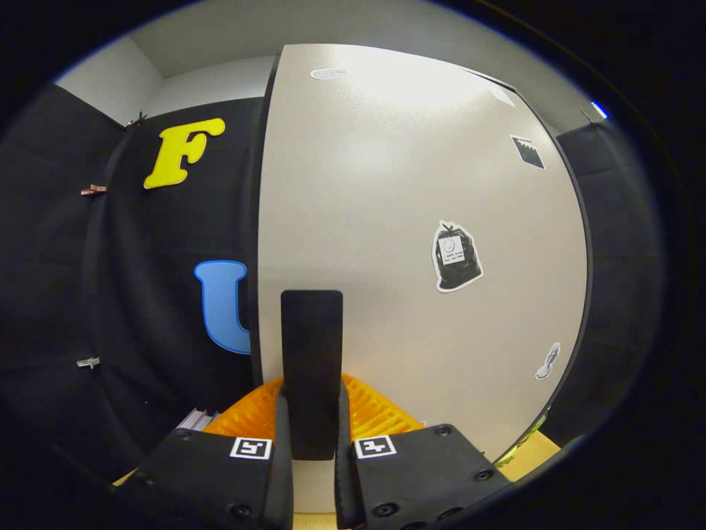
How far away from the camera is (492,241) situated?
0.639 feet

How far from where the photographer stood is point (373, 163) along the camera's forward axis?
185mm

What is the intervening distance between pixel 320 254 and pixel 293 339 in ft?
0.247

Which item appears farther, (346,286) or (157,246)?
(157,246)

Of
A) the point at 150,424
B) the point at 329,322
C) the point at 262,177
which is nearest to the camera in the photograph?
the point at 329,322

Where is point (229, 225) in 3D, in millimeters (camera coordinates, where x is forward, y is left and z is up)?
(602, 339, 131)

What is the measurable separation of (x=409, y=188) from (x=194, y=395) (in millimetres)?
824

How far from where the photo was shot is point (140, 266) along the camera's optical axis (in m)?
0.521

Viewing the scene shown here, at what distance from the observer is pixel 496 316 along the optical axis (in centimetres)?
19.2

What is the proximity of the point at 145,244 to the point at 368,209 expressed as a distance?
731 millimetres

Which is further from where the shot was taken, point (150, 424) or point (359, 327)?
point (150, 424)

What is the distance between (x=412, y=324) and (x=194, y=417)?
431mm

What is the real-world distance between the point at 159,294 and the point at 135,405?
519 millimetres

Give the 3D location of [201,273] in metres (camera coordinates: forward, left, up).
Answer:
(0.573, 0.418, -0.024)

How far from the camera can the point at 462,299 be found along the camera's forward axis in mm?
188

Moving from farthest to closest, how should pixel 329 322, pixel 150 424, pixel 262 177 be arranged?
pixel 150 424, pixel 262 177, pixel 329 322

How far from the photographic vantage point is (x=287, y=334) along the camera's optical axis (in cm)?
12.0

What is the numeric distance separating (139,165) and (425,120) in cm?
90.3

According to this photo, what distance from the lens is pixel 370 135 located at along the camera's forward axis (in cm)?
18.6

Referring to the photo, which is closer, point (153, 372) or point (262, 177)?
point (262, 177)

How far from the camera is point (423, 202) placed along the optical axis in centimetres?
18.8

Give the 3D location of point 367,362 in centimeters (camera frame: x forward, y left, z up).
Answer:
(17.2, -1.3, -8.5)

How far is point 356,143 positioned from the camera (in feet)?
0.602
